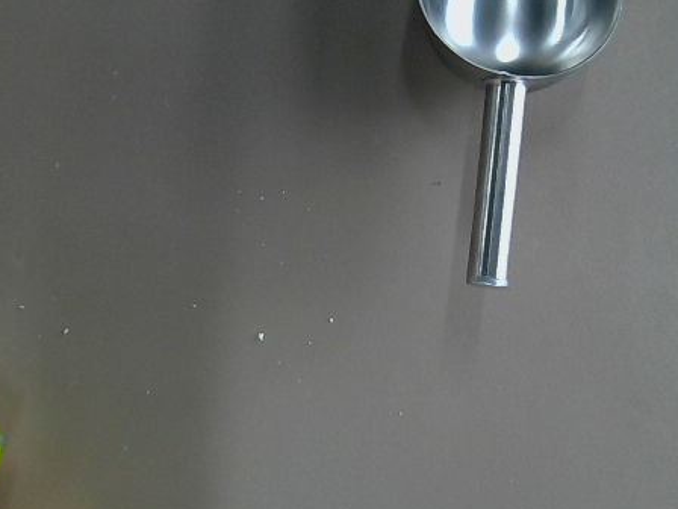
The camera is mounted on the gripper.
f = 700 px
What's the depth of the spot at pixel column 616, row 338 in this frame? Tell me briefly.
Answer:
I'd say 37 centimetres.
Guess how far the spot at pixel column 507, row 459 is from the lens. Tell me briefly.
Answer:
The depth is 36 centimetres.
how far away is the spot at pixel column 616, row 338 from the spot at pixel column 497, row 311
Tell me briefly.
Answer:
Best guess: 7 centimetres.
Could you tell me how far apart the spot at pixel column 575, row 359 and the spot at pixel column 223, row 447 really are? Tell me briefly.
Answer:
19 centimetres
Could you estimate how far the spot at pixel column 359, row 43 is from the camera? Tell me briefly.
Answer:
The camera is 36 centimetres from the spot at pixel column 359, row 43.
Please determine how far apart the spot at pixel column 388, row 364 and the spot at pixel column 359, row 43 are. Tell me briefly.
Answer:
It comes to 17 centimetres.
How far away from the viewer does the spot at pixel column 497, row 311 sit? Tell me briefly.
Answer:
Somewhere near 36 centimetres.
